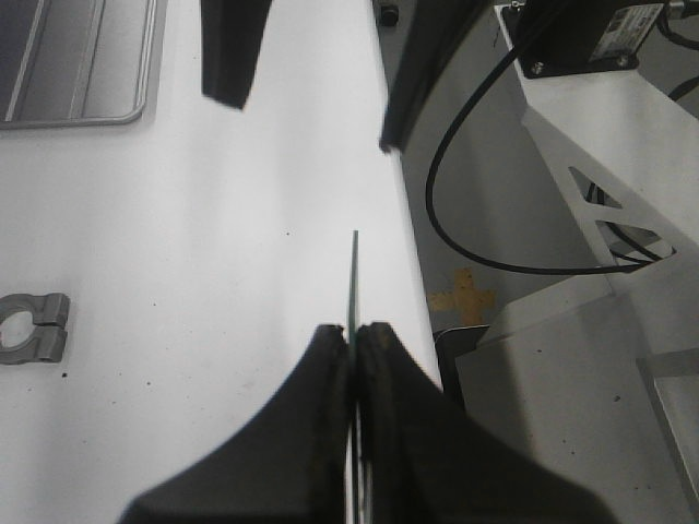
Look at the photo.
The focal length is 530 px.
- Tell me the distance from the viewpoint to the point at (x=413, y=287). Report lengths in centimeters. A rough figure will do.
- 34 centimeters.
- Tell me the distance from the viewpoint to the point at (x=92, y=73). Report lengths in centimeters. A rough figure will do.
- 42 centimeters.
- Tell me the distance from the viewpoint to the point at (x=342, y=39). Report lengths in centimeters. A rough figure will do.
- 45 centimeters.
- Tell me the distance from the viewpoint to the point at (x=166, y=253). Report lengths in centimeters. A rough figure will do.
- 35 centimeters.
